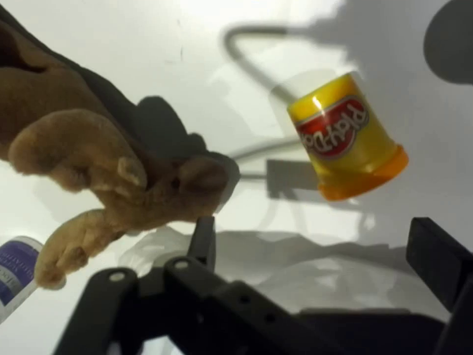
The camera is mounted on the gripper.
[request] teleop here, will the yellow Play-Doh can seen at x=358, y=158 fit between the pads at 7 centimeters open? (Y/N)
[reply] Y
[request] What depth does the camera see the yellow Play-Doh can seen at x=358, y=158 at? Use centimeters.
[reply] 18.0 centimeters
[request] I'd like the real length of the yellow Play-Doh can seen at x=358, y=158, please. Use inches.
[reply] 2.3 inches
